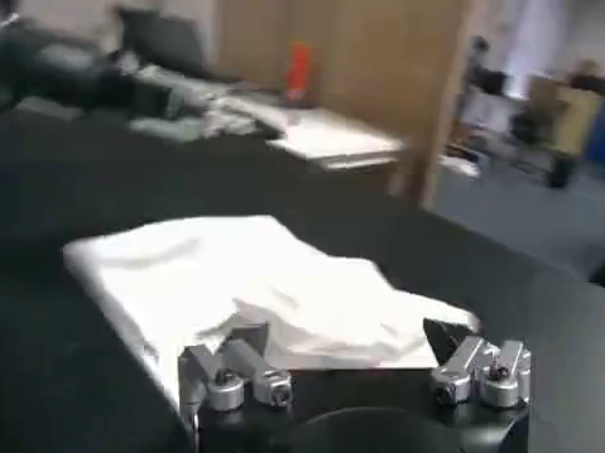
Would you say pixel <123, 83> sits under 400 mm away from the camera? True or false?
True

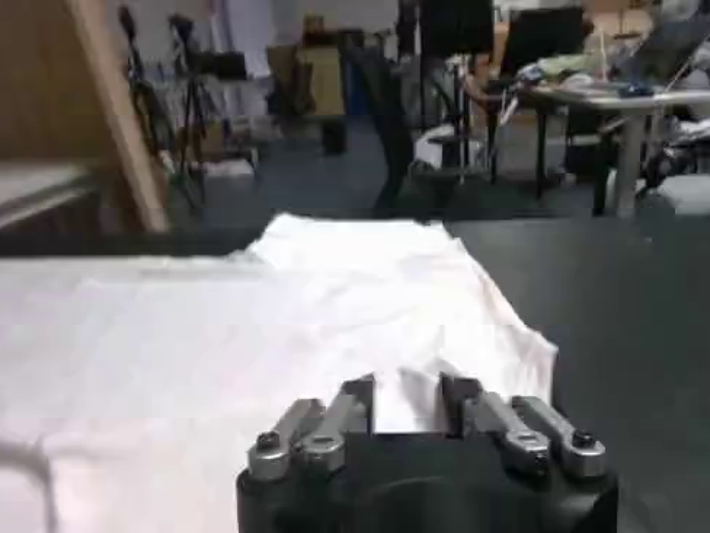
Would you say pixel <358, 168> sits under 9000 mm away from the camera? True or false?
True

